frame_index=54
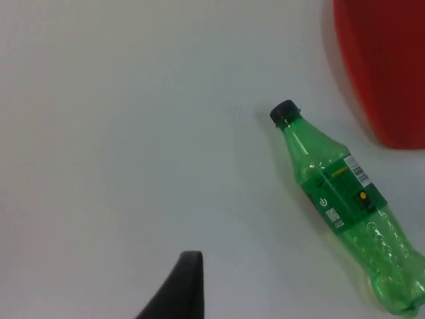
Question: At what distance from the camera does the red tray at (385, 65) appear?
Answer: Close to 520 mm.

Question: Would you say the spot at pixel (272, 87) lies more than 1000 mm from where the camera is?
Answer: Nope

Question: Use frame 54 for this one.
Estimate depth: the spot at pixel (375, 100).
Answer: The camera is 481 mm from the spot at pixel (375, 100).

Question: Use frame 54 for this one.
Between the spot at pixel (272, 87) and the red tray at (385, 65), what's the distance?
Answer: It's about 156 mm.

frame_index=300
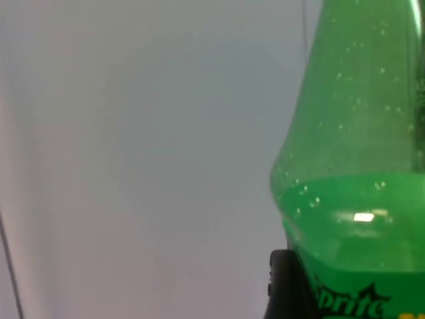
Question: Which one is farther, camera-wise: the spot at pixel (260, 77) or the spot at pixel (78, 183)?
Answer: The spot at pixel (260, 77) sits farther back.

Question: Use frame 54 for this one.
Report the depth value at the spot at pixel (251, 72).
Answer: Its depth is about 484 mm.

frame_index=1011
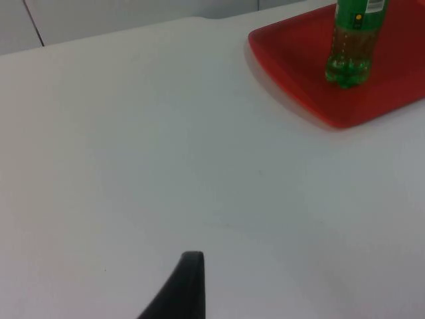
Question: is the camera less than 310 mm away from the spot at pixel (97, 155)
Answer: Nope

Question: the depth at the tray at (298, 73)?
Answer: I'd say 609 mm.

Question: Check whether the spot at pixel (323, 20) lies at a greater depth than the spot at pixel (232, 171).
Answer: Yep

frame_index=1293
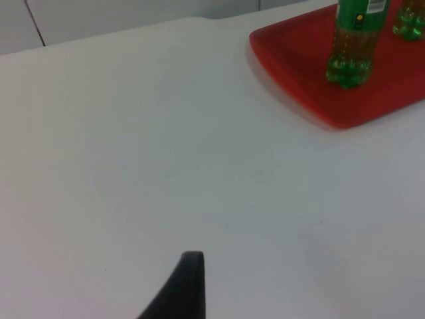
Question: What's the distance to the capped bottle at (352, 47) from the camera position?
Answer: 533 mm or so.

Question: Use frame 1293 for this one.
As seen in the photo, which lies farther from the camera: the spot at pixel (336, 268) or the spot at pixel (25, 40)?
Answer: the spot at pixel (25, 40)

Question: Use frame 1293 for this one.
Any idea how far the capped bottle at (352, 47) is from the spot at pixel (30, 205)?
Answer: My estimate is 446 mm.

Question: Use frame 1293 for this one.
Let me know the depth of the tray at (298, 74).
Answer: It's about 608 mm away.

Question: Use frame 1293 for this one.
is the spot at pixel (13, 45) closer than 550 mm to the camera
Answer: Nope

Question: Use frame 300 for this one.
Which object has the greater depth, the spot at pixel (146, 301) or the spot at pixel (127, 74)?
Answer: It would be the spot at pixel (146, 301).

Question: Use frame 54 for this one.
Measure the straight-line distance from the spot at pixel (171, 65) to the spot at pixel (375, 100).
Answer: Roughly 241 mm in a straight line.

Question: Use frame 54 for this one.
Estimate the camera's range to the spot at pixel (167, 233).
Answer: Estimated at 389 mm.

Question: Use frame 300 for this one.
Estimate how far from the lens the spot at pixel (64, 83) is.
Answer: Close to 292 mm.

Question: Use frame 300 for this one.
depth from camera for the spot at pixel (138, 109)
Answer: 333 mm from the camera.

